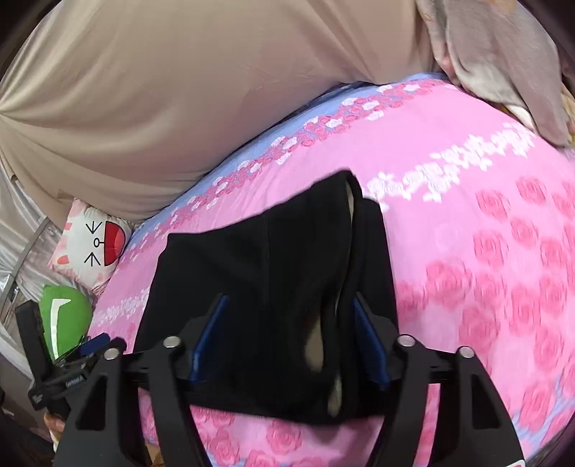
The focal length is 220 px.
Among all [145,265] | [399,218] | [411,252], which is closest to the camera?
[411,252]

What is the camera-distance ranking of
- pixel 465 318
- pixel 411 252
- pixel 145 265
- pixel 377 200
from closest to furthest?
pixel 465 318, pixel 411 252, pixel 377 200, pixel 145 265

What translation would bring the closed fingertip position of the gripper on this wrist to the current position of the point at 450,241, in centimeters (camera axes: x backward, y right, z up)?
(-2.0, 13.4, 3.6)

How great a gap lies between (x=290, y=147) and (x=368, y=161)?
207 millimetres

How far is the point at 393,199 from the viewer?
0.687ft

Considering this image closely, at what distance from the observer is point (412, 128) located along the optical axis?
0.868 ft

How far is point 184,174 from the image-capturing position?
0.607 meters

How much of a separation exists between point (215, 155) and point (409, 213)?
0.535 metres

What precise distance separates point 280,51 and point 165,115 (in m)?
0.300

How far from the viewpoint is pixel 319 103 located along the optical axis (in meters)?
0.487

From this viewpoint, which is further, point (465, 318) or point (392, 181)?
point (392, 181)

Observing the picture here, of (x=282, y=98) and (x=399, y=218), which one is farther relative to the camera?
(x=282, y=98)

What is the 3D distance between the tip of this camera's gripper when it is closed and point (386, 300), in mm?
62

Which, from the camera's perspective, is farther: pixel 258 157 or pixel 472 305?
pixel 258 157

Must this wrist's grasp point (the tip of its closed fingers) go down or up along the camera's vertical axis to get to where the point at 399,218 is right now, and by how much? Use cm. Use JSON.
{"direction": "up", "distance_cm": 5.8}

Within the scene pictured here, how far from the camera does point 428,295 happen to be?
136 millimetres

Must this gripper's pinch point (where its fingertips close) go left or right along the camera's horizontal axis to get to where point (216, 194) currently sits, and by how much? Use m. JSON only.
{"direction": "left", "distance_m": 0.171}

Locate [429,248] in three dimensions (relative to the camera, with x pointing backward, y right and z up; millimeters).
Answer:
(-158, 117, -6)

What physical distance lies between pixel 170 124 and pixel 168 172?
0.189 meters

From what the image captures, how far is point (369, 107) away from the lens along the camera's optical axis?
1.220 ft

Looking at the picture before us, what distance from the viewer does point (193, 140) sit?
0.483 meters

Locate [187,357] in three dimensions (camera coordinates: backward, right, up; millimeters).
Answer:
(-68, -38, -43)

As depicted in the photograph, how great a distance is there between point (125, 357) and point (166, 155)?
0.585 m

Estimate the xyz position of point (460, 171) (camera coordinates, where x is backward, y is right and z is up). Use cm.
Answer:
(-17.9, 18.7, 7.6)

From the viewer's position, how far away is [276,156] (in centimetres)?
43.7

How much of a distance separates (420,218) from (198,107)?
489mm

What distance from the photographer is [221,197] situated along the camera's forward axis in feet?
1.536
